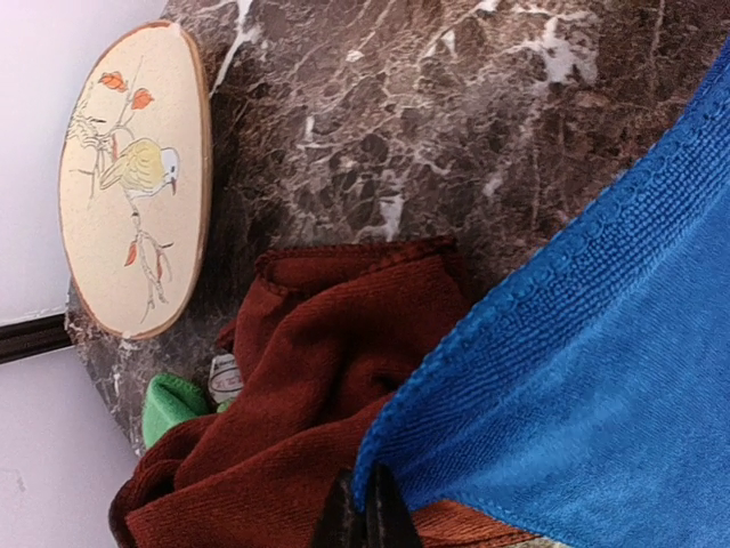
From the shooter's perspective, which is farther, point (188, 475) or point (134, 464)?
point (134, 464)

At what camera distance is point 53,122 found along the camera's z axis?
235mm

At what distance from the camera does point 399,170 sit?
0.481 feet

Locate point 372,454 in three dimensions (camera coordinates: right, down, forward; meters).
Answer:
(0.004, 0.042, 0.086)

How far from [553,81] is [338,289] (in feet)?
0.346

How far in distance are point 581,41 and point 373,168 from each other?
0.313ft

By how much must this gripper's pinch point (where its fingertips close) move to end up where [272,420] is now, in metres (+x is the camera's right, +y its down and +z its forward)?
(-0.031, -0.004, 0.035)

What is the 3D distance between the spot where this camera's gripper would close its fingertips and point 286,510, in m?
0.028

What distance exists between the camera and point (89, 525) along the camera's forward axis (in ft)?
0.812

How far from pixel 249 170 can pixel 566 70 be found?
0.480ft

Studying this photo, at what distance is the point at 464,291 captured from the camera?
0.125 metres

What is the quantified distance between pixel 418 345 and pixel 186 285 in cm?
11.6

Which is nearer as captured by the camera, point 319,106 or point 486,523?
point 486,523

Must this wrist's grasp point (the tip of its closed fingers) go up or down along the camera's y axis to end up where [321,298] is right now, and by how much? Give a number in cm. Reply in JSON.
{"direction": "up", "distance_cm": 4.6}

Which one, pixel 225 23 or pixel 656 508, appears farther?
pixel 225 23

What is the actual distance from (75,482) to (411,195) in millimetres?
387

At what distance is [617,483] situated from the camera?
0.101 m

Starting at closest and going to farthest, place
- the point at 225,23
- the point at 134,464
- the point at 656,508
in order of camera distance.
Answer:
the point at 656,508
the point at 225,23
the point at 134,464

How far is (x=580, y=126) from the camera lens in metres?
0.113

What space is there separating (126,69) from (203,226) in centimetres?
14.8

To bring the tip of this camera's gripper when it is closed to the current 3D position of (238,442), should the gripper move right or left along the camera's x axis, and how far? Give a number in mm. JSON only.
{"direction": "left", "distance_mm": 43}

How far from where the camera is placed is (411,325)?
0.126m

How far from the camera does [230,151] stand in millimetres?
187

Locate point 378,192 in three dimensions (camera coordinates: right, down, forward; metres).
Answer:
(0.009, -0.033, 0.152)

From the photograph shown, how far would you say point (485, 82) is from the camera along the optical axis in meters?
0.126

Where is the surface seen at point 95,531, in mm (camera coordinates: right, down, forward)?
(-236, 232, 247)

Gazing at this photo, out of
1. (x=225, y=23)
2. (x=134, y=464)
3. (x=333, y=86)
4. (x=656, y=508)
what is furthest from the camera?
(x=134, y=464)
